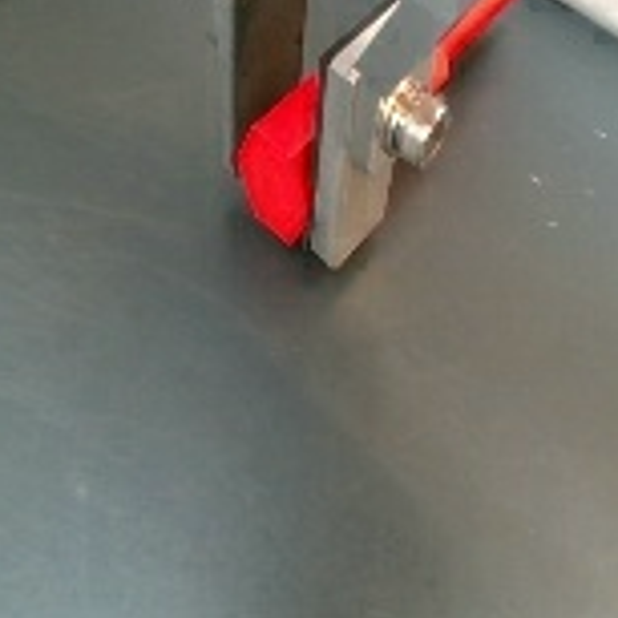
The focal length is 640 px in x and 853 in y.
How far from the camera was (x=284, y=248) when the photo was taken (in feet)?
0.50

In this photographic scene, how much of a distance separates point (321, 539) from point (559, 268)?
0.254ft

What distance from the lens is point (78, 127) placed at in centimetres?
16.9

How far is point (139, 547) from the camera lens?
0.11 meters

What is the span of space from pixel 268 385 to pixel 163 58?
9.3 centimetres

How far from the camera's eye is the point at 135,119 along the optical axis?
0.17m

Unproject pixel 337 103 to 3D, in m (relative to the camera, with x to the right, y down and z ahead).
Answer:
(0.005, -0.030, 0.124)

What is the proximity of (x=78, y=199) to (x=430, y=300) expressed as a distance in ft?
0.29

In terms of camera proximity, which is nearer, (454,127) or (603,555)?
(603,555)

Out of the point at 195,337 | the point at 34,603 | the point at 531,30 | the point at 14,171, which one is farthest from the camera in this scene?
the point at 531,30

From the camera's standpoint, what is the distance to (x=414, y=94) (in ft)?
0.40

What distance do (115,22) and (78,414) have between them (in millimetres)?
108

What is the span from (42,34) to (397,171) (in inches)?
4.48

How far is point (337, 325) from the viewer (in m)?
0.14

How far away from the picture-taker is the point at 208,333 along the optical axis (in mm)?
138

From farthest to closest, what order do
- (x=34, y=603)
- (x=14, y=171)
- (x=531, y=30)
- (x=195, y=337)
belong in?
(x=531, y=30) → (x=14, y=171) → (x=195, y=337) → (x=34, y=603)

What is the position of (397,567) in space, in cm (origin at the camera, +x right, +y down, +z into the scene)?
(1.6, 3.5, 11.6)

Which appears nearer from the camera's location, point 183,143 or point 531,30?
point 183,143

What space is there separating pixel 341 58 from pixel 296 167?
2.8cm

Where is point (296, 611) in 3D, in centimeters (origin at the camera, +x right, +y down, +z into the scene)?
(-0.2, 4.0, 11.1)

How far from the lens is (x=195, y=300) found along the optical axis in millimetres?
142

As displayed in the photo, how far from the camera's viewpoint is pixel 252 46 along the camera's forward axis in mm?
143
